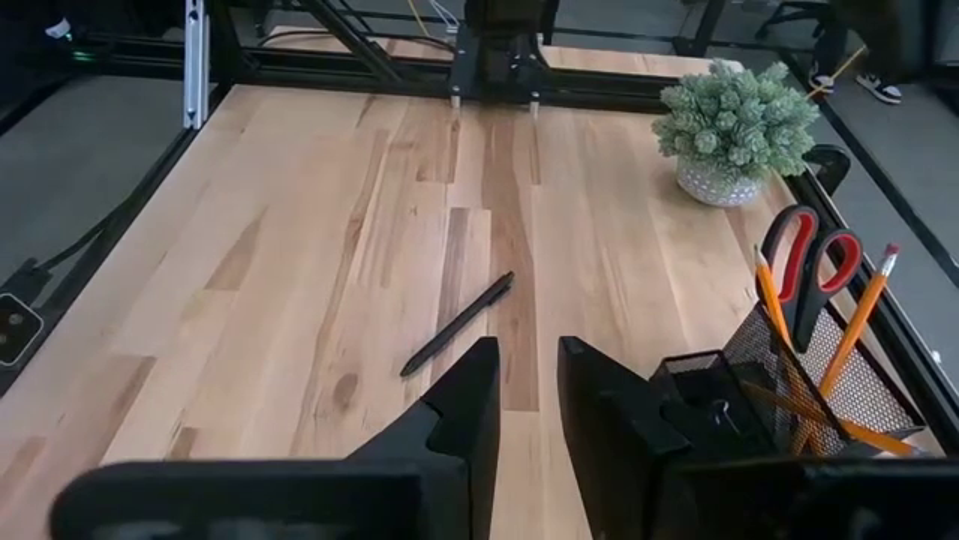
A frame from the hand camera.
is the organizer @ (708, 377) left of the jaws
Nope.
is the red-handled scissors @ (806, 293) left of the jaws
Nope.
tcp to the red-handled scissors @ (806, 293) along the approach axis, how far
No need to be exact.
The red-handled scissors @ (806, 293): 20 centimeters.
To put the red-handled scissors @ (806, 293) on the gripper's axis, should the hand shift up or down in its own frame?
It's down.
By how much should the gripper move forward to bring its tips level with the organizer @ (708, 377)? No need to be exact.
About 23 centimeters.
